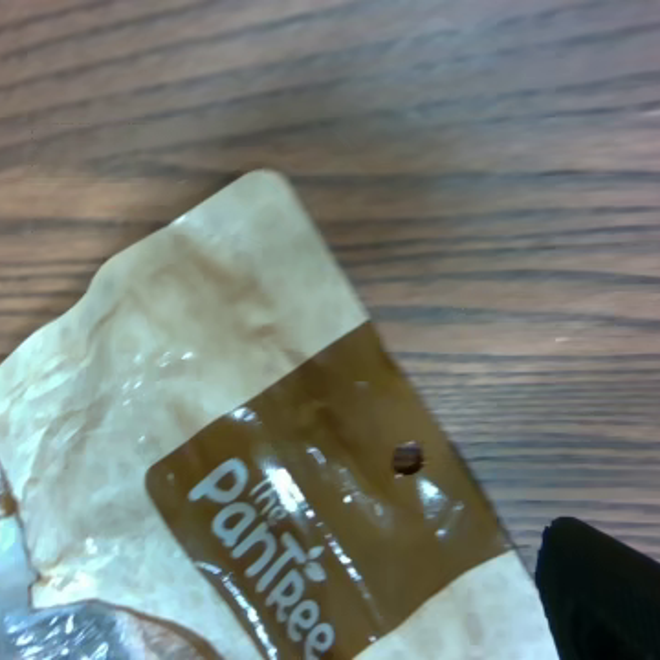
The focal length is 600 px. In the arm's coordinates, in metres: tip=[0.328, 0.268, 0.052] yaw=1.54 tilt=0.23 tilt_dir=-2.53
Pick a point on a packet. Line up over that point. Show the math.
Packet: pixel (252, 512)
Spot straight below the gripper: (287, 417)
Offset right in the picture ≈ -0.008 m
Offset up in the picture ≈ -0.025 m
Picture right, in the arm's axes = (cos(yaw), sin(yaw)) = (cos(1.54), sin(1.54)) = (0.031, 1.000)
Picture up, in the arm's axes = (-sin(yaw), cos(yaw)) = (-1.000, 0.031)
Move = offset right · picture right + offset up · picture up = -0.008 · (0.031, 1.000) + (-0.025) · (-1.000, 0.031) = (0.025, -0.009) m
Target = tip + move = (0.328, 0.268) + (0.025, -0.009) = (0.353, 0.259) m
Length of the move = √(0.025² + (-0.009)²) = 0.027 m
Lined up before moving (within 0.02 m)? 0.027 ≥ 0.02, so no
